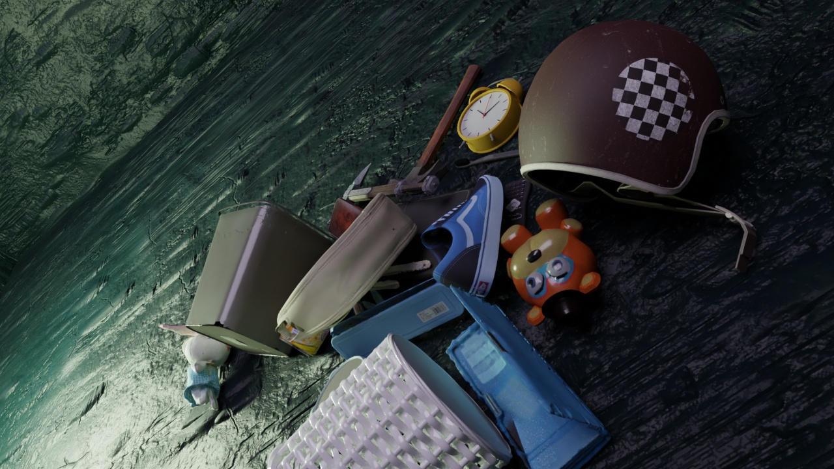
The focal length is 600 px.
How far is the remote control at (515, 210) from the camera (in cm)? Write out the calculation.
Opposite edges: (510, 181), (508, 233)
True size parallel to the image plane ~ 7.6 cm
Size in pixels = sqrt((510 - 508)**2 + (233 - 181)**2) = 52 px
Depth = focal length * true size / size in pixels = 600 * 7.6 / 52 = 87.7 cm
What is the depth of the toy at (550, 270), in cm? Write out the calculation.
Opposite edges: (536, 209), (582, 319)
True size parallel to the image plane ~ 14.5 cm
Size in pixels = sqrt((582 - 536)**2 + (319 - 209)**2) = 119 px
Depth = focal length * true size / size in pixels = 600 * 14.5 / 119 = 73.1 cm
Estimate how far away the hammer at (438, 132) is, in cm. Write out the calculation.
Opposite edges: (481, 70), (400, 189)
True size parallel to the image plane ~ 26.9 cm
Size in pixels = sqrt((481 - 400)**2 + (189 - 70)**2) = 144 px
Depth = focal length * true size / size in pixels = 600 * 26.9 / 144 = 112.1 cm
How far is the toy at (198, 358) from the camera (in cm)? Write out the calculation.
Opposite edges: (193, 330), (193, 406)
True size parallel to the image plane ~ 14.4 cm
Size in pixels = 406 - 330 = 76 px
Depth = focal length * true size / size in pixels = 600 * 14.4 / 76 = 113.7 cm
